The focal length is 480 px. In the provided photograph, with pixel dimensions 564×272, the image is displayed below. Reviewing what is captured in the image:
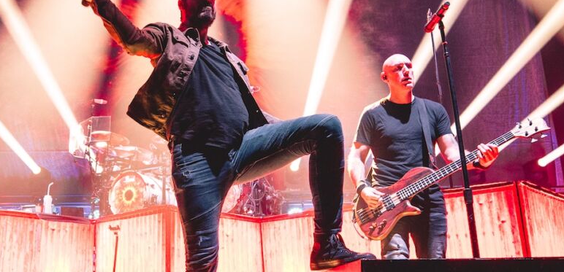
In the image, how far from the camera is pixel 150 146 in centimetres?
939

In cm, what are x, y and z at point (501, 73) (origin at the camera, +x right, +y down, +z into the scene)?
(404, -120, 968)

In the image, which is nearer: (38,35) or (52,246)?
(52,246)

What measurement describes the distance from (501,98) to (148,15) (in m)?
7.39

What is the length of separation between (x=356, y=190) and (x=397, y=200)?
0.91ft

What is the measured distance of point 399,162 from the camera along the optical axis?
12.0ft

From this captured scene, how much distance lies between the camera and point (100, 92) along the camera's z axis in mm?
10304

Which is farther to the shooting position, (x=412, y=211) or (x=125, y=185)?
(x=125, y=185)

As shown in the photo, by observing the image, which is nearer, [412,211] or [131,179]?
[412,211]

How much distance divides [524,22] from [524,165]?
2.77 metres

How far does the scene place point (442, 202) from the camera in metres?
3.52

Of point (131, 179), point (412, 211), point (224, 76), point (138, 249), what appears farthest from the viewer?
point (131, 179)

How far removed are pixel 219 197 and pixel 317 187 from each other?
42 cm

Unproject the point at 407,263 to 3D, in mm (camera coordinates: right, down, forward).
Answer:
(382, 404, 1596)

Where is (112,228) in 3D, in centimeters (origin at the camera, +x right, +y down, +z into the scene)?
(-208, 113, 559)

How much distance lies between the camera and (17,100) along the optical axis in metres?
9.69

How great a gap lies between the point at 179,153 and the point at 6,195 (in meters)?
9.18

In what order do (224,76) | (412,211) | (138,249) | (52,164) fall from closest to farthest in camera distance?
1. (224,76)
2. (412,211)
3. (138,249)
4. (52,164)

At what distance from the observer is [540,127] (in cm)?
427

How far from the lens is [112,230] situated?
559cm

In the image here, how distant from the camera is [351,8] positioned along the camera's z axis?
10.3 m

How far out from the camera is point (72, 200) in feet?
31.7

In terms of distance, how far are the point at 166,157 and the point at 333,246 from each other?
714 centimetres
